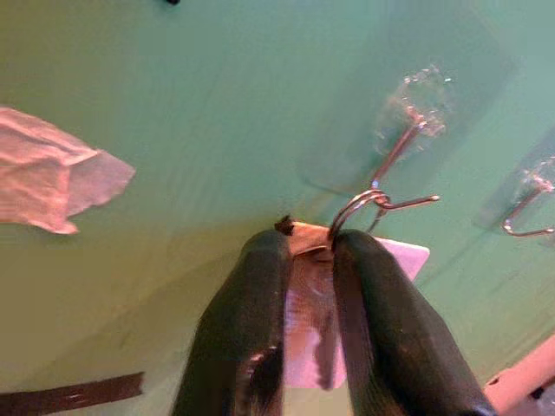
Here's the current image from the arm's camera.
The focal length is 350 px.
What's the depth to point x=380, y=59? 8.9cm
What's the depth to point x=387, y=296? 6.8cm
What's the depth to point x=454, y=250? 16.2cm
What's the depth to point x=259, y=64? 7.7cm
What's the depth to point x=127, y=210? 8.5cm
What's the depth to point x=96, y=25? 6.2cm
